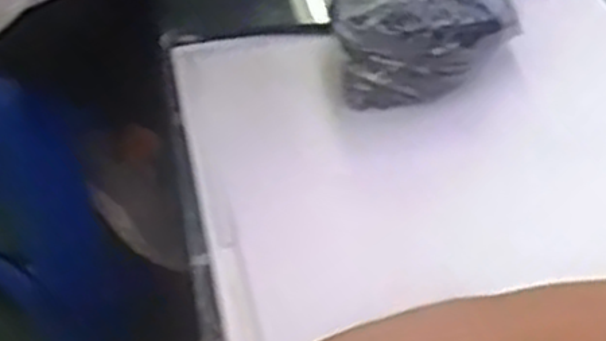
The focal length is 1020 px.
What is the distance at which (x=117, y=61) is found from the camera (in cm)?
138.9

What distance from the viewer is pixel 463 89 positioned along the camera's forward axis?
0.825m

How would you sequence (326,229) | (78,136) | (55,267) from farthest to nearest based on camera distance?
(55,267)
(78,136)
(326,229)

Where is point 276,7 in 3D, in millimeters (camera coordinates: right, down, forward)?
(-25, -161, 1014)

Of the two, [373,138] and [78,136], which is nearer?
[373,138]

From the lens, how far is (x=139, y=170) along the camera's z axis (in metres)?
1.597

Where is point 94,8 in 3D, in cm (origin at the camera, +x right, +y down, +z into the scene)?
(-25.5, -20.0, 128.4)

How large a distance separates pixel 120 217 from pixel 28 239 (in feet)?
1.233

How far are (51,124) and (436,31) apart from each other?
89.0cm

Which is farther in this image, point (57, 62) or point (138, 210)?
point (138, 210)

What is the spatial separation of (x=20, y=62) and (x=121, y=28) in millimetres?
184

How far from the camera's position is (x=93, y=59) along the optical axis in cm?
139.0

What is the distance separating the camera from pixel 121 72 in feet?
4.621

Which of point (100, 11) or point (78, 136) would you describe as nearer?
point (100, 11)

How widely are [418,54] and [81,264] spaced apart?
1.129 meters

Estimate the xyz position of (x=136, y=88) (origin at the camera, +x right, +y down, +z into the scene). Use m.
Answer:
(-0.229, -0.114, 1.439)

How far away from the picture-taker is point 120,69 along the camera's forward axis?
4.601ft

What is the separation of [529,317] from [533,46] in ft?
1.387

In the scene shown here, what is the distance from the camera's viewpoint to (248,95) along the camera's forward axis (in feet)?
2.824

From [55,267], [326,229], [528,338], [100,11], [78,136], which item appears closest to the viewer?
[528,338]

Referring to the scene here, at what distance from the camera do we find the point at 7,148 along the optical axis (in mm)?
1622

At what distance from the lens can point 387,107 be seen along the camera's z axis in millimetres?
832
